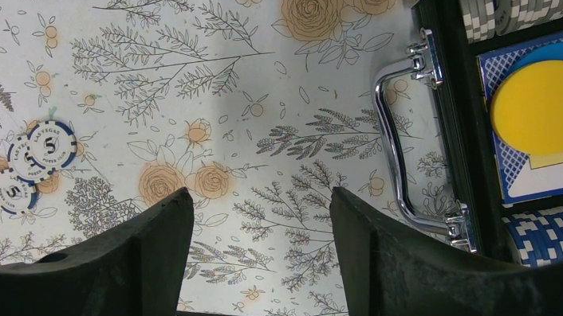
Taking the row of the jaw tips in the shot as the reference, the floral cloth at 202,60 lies above it.
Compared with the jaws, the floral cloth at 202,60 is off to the left.
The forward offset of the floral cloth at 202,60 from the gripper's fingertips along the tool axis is 12.7 centimetres.
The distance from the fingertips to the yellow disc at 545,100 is 16.0 centimetres.
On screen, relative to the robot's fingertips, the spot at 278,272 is lower.
